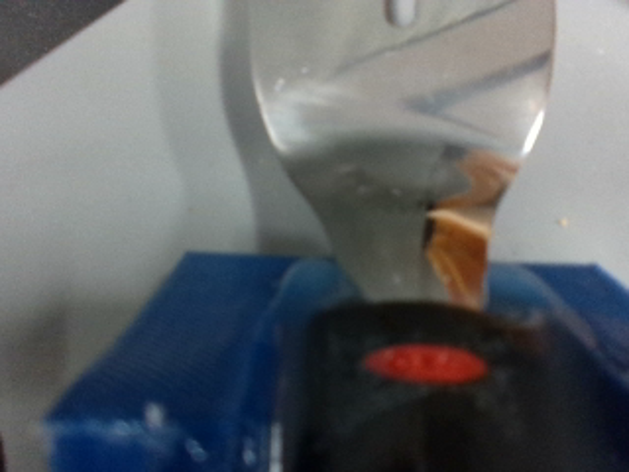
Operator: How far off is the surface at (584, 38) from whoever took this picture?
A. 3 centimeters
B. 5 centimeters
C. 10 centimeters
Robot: C.
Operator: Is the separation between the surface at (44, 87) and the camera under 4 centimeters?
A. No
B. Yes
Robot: A.
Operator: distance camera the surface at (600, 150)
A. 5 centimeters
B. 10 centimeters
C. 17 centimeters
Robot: B.
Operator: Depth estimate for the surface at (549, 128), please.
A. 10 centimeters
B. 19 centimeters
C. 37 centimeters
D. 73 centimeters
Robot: A.
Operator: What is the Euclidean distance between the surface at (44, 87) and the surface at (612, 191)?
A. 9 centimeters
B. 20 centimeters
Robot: A.
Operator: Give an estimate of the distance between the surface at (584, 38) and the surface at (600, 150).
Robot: 2 centimeters
